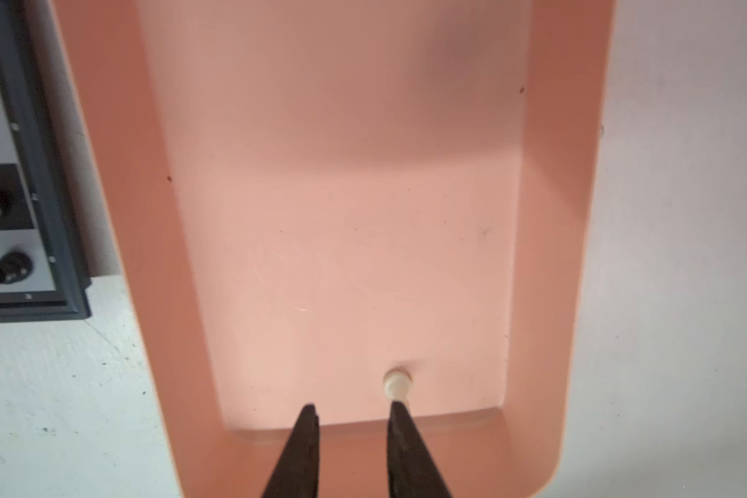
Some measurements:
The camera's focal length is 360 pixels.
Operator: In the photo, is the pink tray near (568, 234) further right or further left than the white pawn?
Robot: right
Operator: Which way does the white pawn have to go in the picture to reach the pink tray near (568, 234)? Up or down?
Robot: up
